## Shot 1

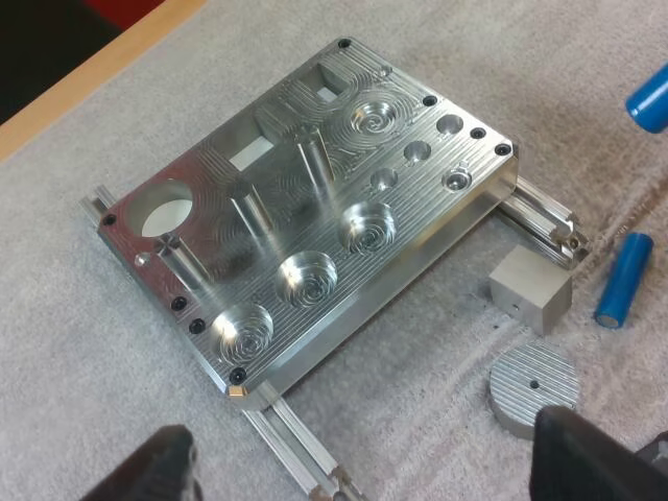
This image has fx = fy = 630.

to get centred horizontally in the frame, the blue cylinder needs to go left.
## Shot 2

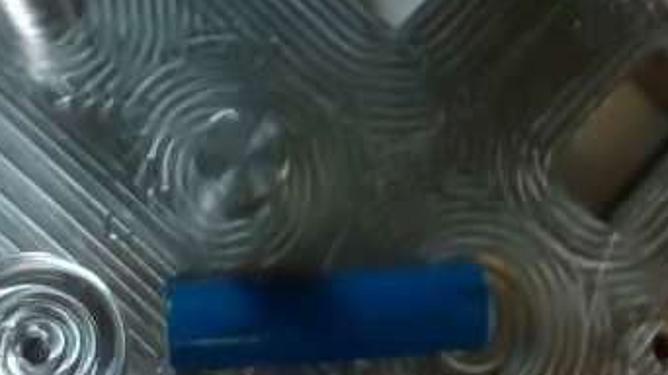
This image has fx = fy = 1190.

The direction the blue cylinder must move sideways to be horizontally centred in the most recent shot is right.
